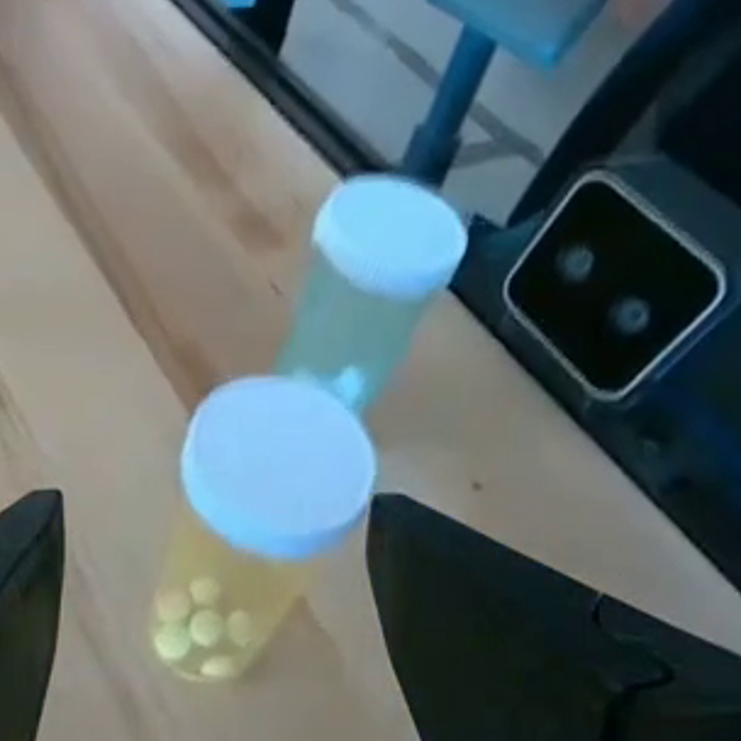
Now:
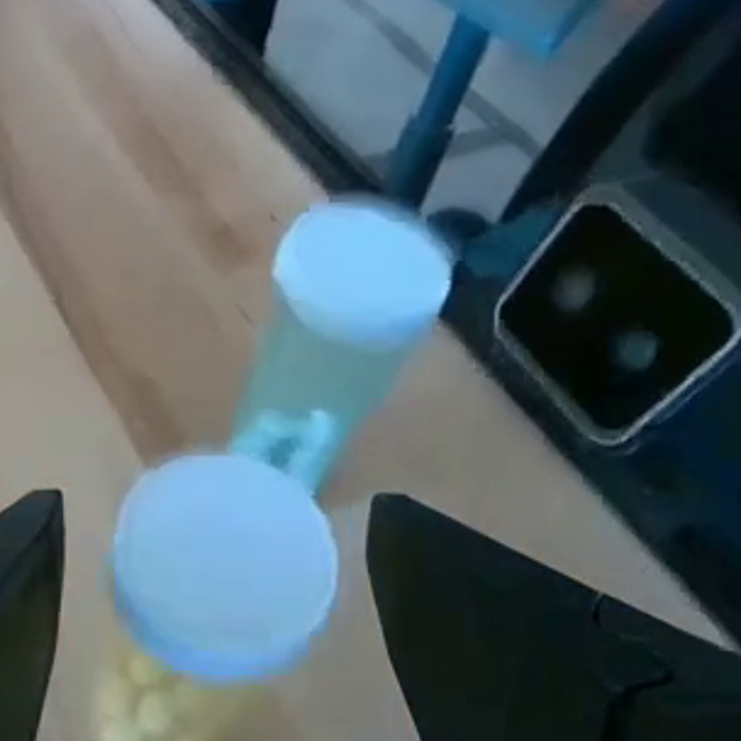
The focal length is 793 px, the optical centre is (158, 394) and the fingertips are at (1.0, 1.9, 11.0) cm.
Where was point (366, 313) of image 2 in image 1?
[393, 266]
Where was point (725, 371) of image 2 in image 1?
[711, 329]
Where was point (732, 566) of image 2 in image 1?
[729, 519]
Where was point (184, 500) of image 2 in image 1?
[241, 417]
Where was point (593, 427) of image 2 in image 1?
[593, 387]
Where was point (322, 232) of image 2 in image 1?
[353, 198]
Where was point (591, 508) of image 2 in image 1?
[594, 463]
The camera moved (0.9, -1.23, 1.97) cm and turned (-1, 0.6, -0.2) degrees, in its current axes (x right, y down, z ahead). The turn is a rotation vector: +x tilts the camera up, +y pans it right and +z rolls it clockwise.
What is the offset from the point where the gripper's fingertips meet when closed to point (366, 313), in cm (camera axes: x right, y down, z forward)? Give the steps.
In image 1: (393, 266)
Lens distortion: small
Corrected for the turn = (393, 266) rotated by (1, -0.6, 0.2) degrees = (385, 253)
Disparity in y = 253 − 313 = -60 px
Pixels from centre = 253 − 394 = -141 px
Depth = (focal length × move down − pixels from centre × move ahead) / disparity = (793 × (-1.23) − (-141) × 1.97) / (-60) = (-975.39 − (-277.77)) / (-60) = -697.62 / (-60) = 11.6 cm
Right of the camera = (x − centre x) × depth / focal length = (366 − 158) × 11.6 / 793 = 3.0 cm
Down from the camera = (y − centre y) × depth / focal length = (313 − 394) × 11.6 / 793 = -1.2 cm
From the fingertips = (right, down, depth) − fingertips = (3.0, -1.2, 11.6) − (1.0, 1.9, 11.0) = (2.0, -3.1, 0.6) cm
Between the fingers? no
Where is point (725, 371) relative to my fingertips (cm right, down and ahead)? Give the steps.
In image 1: (711, 329)
Lens distortion: small
Corrected for the turn = (711, 329) rotated by (1, -0.6, 0.2) degrees = (700, 317)
Disparity in y = 317 − 371 = -54 px
Pixels from centre = 317 − 394 = -77 px
Depth = (focal length × move down − pixels from centre × move ahead) / disparity = (793 × (-1.23) − (-77) × 1.97) / (-54) = (-975.39 − (-151.69)) / (-54) = -823.7 / (-54) = 15.3 cm
Right of the camera = (x − centre x) × depth / focal length = (725 − 158) × 15.3 / 793 = 10.9 cm
Down from the camera = (y − centre y) × depth / focal length = (371 − 394) × 15.3 / 793 = -0.4 cm
From the fingertips = (right, down, depth) − fingertips = (10.9, -0.4, 15.3) − (1.0, 1.9, 11.0) = (9.9, -2.3, 4.3) cm
Between the fingers? no
